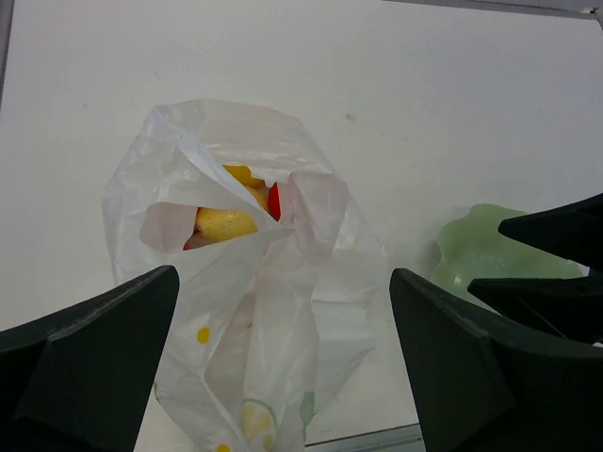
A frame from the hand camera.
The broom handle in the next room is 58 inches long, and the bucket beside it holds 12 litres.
- Which one is more distant from the lens: the spot at pixel x=367, y=44 or the spot at pixel x=152, y=166? Answer in a sentence.
- Of the spot at pixel x=367, y=44 and the spot at pixel x=152, y=166, the one with the larger depth is the spot at pixel x=367, y=44.
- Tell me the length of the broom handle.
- The broom handle is 58 inches long.
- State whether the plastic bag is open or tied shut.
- The plastic bag is open at the top.
- Which sits closer to the camera, the yellow fruit at x=224, y=224 or the spot at pixel x=306, y=22, in this frame? Answer in a sentence.
- Of the two, the yellow fruit at x=224, y=224 and the spot at pixel x=306, y=22, the one nearest the camera is the yellow fruit at x=224, y=224.
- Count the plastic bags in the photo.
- One plastic bag.
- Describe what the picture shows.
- A white plastic bag holding yellow and red items sits on a pale surface, with a light green dish to its right and dark gripper fingers at the edges.
